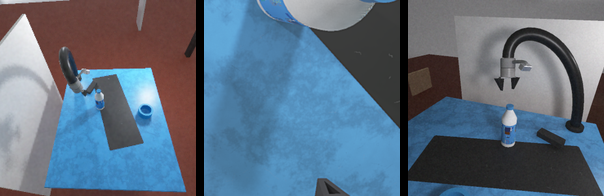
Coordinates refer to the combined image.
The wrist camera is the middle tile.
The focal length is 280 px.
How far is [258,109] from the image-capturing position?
0.337 metres

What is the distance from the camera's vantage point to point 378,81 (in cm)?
37.3

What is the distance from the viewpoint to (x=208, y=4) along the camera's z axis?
0.288 meters

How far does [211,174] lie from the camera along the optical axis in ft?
1.128

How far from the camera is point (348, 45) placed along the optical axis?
347 mm

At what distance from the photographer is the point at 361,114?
0.382 metres

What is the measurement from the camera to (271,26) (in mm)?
314

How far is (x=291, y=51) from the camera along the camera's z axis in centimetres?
32.9

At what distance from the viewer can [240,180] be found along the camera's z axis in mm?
359
